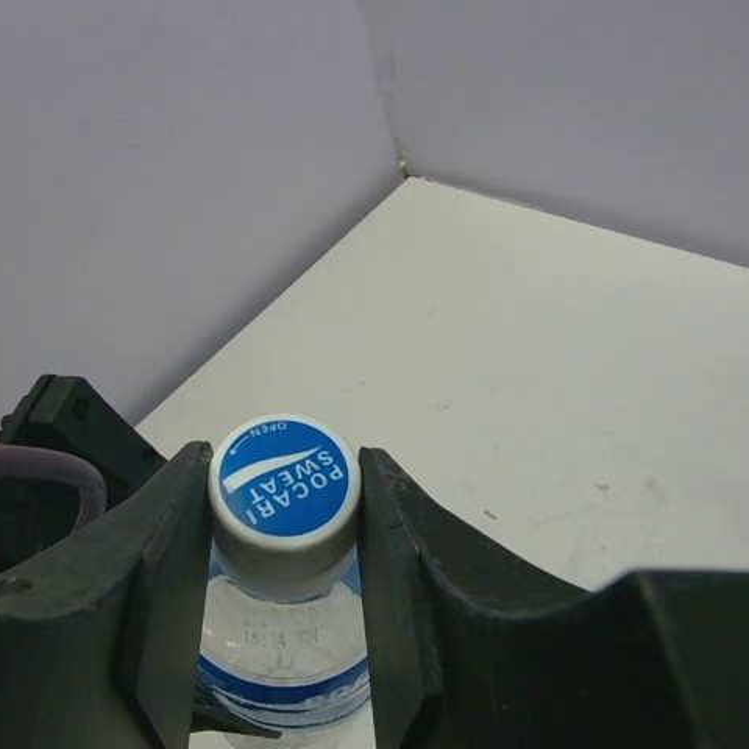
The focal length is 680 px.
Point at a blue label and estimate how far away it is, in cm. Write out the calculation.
Position in the image: (281, 476)
Edges: (225, 498), (343, 458)
Size in the image = √((343 - 225)² + (498 - 458)²) = 125 px
True size ≈ 2.4 cm
Depth = focal length · true size / size in the image = 680 · 2.4 / 125 = 13.1 cm
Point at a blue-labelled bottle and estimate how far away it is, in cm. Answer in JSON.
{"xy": [281, 667], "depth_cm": 16.7}
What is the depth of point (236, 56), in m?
0.70
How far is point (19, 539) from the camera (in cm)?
22.0
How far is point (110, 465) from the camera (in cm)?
23.8
